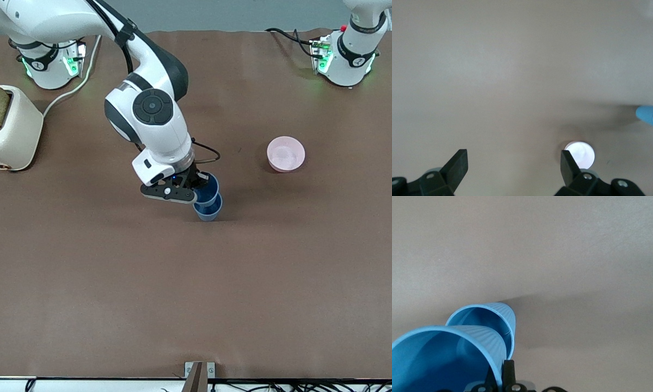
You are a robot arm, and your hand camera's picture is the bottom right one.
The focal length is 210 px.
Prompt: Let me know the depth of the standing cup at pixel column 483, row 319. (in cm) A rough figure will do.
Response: Roughly 32 centimetres from the viewpoint.

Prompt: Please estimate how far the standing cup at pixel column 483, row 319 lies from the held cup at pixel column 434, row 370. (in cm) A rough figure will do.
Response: Approximately 14 centimetres.

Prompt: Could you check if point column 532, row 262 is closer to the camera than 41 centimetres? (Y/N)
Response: Y

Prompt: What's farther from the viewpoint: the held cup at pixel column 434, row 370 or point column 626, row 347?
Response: Point column 626, row 347.

